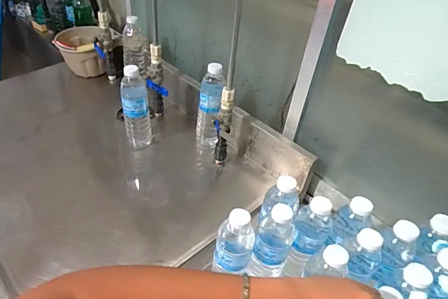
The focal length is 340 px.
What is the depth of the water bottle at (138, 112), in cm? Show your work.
Edge pixels: (130, 64), (140, 148)
Physical span ≈ 19.6 cm
Span in pixels = √((140 - 130)² + (148 - 64)²) = 85 px
Depth = focal length × physical span / span in pixels = 340 × 19.6 / 85 = 78.4 cm
